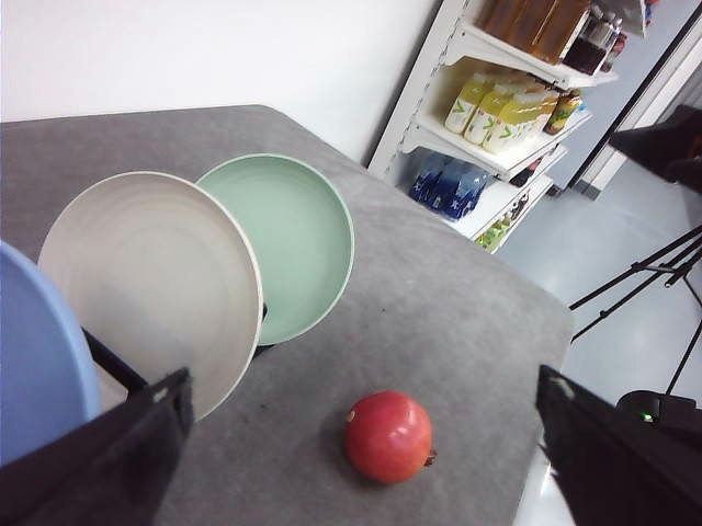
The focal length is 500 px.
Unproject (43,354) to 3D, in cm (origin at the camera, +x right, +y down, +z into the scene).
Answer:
(-17.6, 5.1, 27.5)

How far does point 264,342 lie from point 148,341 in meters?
0.117

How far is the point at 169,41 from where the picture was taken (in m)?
0.816

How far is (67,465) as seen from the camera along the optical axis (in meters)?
0.081

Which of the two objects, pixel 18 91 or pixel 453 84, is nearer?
pixel 18 91

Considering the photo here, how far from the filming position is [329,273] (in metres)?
0.518

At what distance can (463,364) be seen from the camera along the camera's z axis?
66.6 centimetres

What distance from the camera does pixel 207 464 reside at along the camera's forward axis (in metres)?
0.416

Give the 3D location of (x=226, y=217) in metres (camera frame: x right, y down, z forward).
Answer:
(-0.105, -0.034, 0.378)

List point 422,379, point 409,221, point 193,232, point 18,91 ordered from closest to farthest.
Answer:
point 193,232 < point 422,379 < point 18,91 < point 409,221

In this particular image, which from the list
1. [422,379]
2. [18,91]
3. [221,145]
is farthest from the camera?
[221,145]

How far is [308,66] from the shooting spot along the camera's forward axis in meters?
1.188

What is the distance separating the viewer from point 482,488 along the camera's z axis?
51.7 centimetres

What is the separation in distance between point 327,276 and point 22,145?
0.455 metres

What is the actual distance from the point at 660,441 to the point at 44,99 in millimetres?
832

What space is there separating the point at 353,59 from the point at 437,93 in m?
0.445

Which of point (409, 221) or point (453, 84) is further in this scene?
point (453, 84)

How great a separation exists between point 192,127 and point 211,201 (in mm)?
579

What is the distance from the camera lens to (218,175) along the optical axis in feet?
1.766

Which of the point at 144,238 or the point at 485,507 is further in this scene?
the point at 485,507

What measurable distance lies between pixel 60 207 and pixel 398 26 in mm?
1113

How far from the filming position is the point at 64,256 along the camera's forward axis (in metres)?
0.423

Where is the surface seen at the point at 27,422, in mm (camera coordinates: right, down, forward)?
(-193, 92, 286)
